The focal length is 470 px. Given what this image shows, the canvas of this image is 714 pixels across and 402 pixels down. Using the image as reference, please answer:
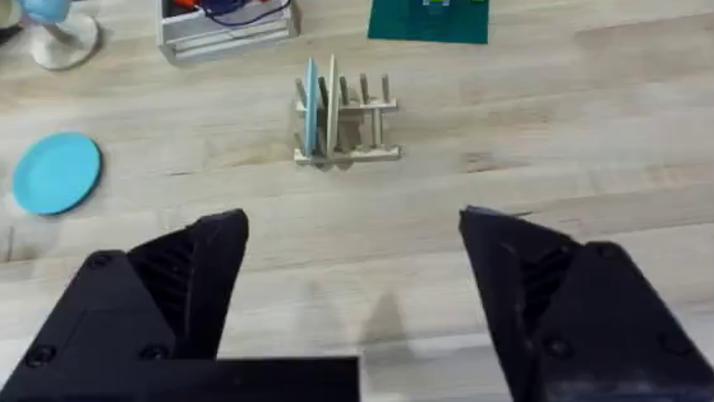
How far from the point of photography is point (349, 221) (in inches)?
21.53

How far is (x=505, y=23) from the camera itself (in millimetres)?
624

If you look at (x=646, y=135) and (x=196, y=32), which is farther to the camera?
(x=196, y=32)

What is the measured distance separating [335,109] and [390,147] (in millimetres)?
92

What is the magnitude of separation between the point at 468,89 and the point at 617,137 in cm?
18.3

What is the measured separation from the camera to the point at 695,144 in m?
0.54

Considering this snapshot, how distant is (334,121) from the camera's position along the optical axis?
1.634ft

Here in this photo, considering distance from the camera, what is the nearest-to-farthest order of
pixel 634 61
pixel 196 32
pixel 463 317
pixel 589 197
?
pixel 463 317
pixel 589 197
pixel 634 61
pixel 196 32

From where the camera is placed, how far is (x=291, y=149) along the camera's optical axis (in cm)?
58.6

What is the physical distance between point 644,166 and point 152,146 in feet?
1.97

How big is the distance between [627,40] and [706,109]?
0.13 meters

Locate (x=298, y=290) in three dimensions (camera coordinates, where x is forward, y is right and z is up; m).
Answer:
(0.525, -0.066, -0.100)

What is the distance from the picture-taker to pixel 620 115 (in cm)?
56.4

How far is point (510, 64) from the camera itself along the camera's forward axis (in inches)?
23.66

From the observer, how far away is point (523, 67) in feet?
1.96

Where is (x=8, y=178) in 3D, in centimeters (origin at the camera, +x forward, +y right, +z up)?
(60.6, -45.9, 3.0)

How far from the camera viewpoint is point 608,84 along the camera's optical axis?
0.58 metres

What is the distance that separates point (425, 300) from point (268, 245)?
0.19m

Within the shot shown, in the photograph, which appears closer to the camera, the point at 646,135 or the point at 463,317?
the point at 463,317

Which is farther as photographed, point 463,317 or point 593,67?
point 593,67

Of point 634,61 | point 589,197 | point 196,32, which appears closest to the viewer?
point 589,197

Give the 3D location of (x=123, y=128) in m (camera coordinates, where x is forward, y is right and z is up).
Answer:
(0.618, -0.313, 0.098)

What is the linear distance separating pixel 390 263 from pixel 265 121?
24.5 cm
